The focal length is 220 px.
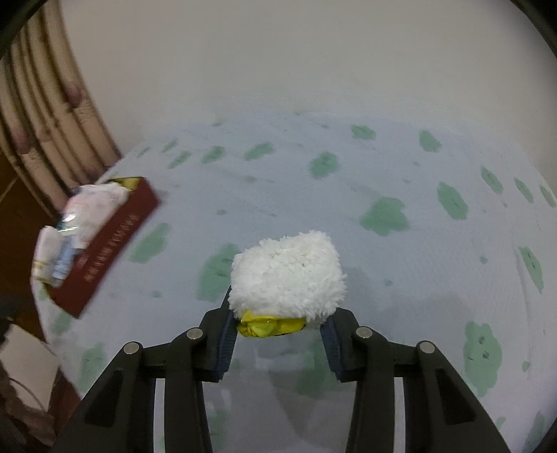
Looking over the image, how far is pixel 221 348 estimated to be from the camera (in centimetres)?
7.1

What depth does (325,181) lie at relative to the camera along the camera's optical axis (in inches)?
10.14

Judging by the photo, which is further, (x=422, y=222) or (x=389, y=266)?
(x=422, y=222)

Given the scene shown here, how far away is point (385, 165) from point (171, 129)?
1.891ft

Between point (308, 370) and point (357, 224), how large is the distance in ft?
0.453

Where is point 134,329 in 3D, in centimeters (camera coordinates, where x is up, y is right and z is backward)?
(-9.8, -13.9, -16.2)

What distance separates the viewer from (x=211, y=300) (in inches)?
6.88

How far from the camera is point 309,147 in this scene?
0.321 m

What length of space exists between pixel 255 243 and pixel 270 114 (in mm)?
351

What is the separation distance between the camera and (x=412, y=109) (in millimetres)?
320

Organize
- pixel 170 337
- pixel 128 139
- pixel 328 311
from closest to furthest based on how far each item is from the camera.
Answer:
pixel 328 311, pixel 170 337, pixel 128 139

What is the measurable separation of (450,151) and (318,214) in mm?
272

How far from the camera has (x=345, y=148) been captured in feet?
0.994

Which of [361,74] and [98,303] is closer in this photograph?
[98,303]

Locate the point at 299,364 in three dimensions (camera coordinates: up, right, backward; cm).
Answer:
(-9.2, 1.4, -12.6)

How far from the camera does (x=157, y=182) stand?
355mm

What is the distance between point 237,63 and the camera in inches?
14.40

